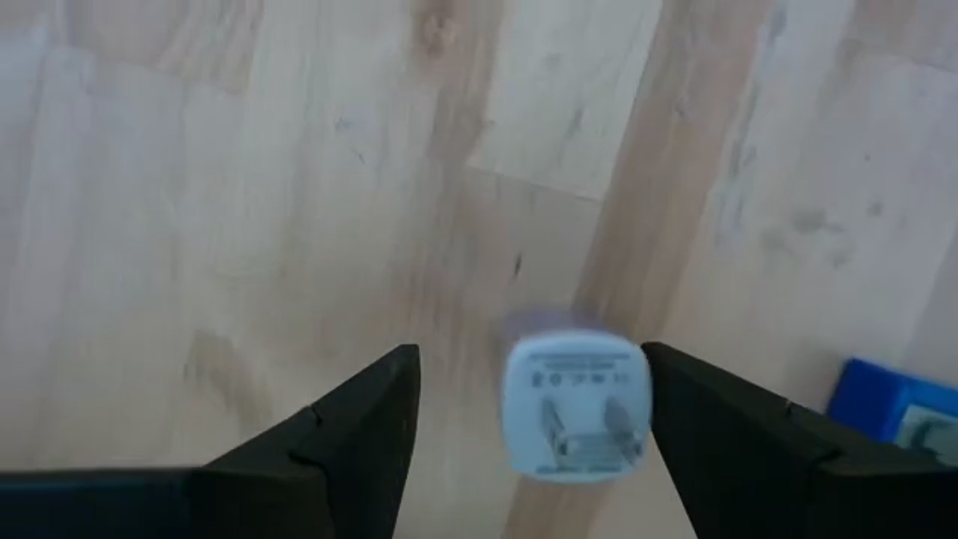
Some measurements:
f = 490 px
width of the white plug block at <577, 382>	2.8 centimetres
